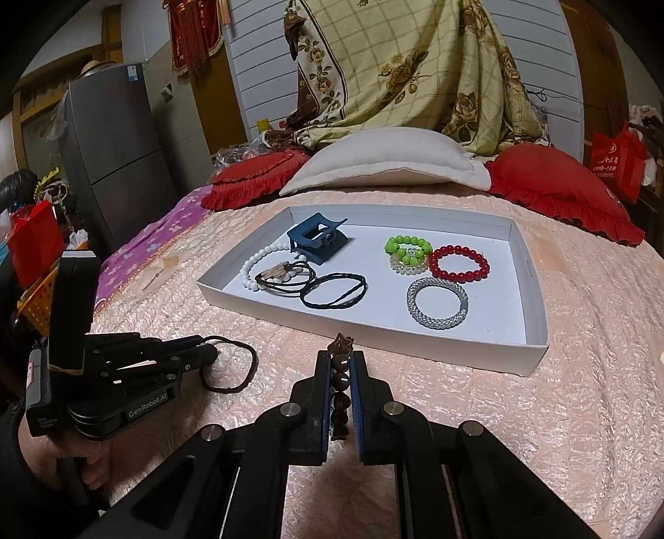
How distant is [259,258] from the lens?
33.6cm

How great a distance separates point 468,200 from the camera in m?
0.376

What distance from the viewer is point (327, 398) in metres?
0.087

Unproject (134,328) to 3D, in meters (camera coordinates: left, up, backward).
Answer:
(0.273, -0.046, -0.268)

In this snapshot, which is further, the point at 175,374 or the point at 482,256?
the point at 482,256

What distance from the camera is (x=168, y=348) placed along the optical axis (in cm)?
18.2

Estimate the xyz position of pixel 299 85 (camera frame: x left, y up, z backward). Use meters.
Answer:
(0.148, 0.882, -0.802)

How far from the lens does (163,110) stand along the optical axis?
1.169 meters

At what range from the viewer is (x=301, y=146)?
2.928 feet

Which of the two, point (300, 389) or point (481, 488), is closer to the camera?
point (481, 488)

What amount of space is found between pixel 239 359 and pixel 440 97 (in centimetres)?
98.8

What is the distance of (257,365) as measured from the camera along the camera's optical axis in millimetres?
199

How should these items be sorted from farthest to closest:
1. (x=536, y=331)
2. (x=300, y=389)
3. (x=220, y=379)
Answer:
(x=220, y=379), (x=536, y=331), (x=300, y=389)

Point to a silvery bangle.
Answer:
(438, 303)

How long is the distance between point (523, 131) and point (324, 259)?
100.4 cm

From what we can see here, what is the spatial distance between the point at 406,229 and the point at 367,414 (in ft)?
0.967

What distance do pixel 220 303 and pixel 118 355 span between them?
12.9 centimetres

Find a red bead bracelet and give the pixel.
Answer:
(458, 264)

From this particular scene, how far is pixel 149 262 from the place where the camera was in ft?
1.484
